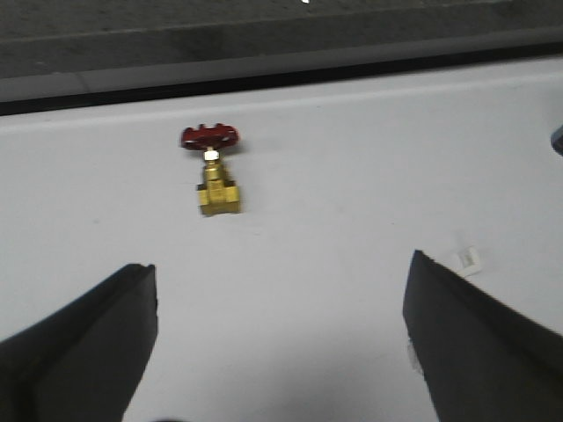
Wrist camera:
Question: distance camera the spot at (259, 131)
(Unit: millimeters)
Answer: 412 millimeters

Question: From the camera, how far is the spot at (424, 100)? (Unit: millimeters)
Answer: 432 millimeters

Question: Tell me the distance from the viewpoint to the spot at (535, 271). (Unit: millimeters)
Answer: 368 millimeters

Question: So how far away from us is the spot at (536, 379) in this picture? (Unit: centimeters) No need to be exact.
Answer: 7 centimeters

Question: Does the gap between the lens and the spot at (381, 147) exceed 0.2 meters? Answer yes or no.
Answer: yes

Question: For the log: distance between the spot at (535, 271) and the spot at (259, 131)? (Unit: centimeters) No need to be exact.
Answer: 27 centimeters

